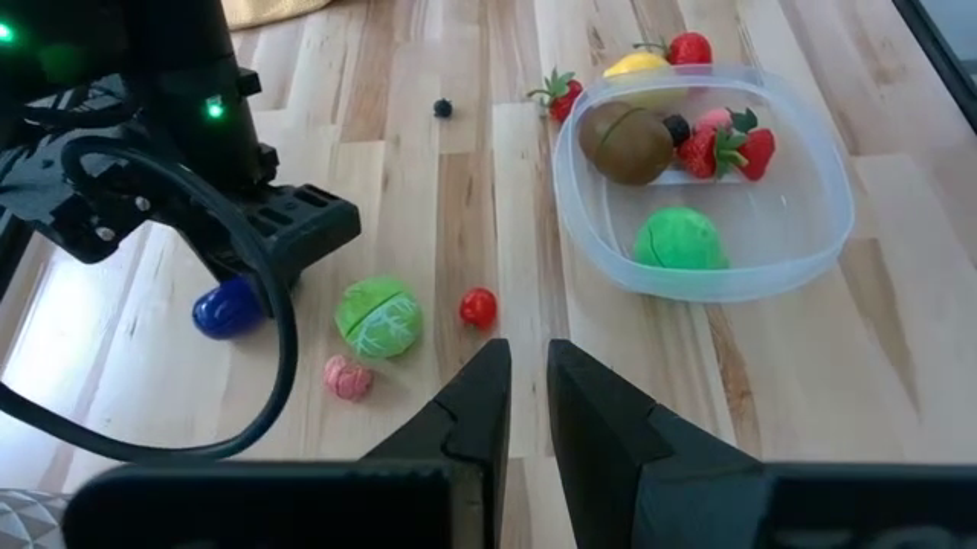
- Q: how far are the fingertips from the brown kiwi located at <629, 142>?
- 263 millimeters.
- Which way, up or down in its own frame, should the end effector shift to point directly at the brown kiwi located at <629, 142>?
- Up.
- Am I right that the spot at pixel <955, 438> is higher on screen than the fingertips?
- No.
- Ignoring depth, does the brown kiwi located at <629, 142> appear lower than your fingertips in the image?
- No.
